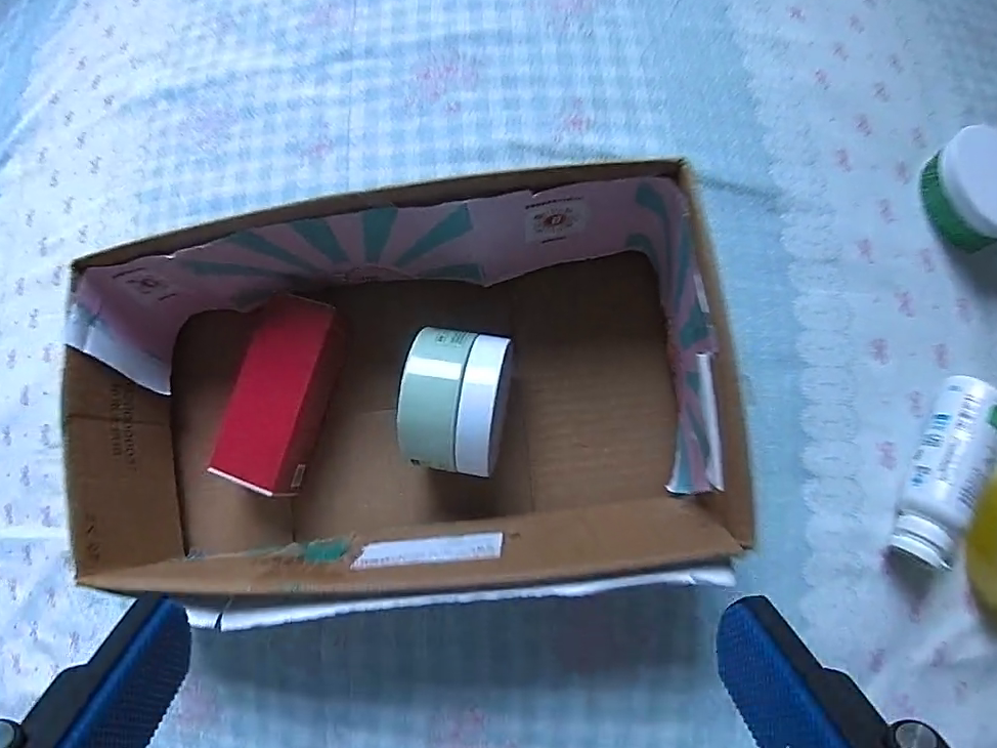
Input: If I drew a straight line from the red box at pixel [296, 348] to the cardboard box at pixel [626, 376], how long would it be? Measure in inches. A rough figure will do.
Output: ~7 inches
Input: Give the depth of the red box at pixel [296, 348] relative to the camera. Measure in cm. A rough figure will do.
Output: Looks like 32 centimetres.
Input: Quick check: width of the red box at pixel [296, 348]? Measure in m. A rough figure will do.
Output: Looks like 0.05 metres.
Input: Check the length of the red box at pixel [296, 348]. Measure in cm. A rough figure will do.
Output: Probably 10 centimetres.
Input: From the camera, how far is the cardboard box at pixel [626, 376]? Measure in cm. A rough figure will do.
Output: The camera is 32 centimetres from the cardboard box at pixel [626, 376].
